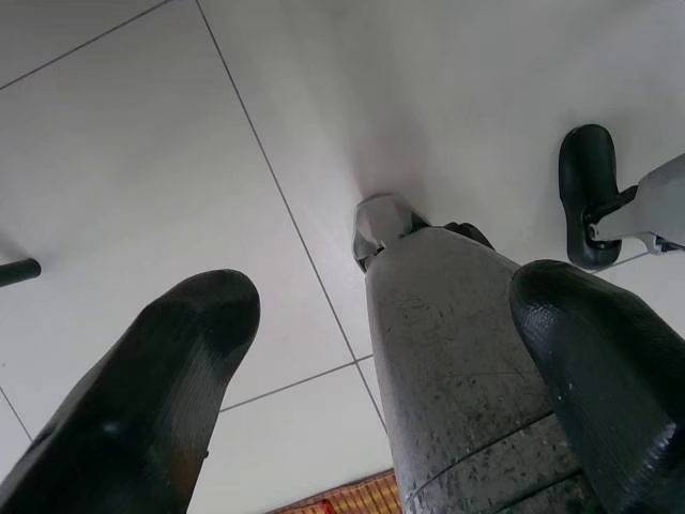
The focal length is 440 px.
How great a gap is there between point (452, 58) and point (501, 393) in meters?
0.566

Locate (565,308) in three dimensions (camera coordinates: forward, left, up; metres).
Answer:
(0.080, -0.041, -0.010)

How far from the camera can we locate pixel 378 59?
57.5 cm

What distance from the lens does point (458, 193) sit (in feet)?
1.968

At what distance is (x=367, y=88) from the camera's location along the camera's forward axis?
22.87 inches

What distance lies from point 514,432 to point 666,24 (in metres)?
0.696

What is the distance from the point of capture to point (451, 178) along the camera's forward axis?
59.7 cm

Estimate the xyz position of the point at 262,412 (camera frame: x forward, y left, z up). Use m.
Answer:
(0.700, 0.134, -0.254)

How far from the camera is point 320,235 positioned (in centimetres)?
62.9

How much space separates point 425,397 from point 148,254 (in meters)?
0.625

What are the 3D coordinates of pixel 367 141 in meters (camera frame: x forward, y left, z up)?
(0.592, -0.030, 0.155)

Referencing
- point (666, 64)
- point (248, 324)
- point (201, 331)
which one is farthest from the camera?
point (666, 64)

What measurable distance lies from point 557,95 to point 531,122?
0.048 m

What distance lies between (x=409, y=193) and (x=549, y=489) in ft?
1.762

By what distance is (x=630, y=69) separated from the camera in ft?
1.884

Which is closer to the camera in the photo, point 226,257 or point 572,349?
point 572,349

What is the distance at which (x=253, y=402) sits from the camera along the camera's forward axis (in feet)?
2.279

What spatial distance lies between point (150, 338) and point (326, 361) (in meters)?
0.625

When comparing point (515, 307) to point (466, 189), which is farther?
point (466, 189)

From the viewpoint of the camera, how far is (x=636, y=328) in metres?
0.067

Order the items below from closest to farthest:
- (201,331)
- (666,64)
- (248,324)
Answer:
(201,331)
(248,324)
(666,64)

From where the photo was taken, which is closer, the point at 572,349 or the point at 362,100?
the point at 572,349

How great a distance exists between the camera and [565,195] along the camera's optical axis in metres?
0.590
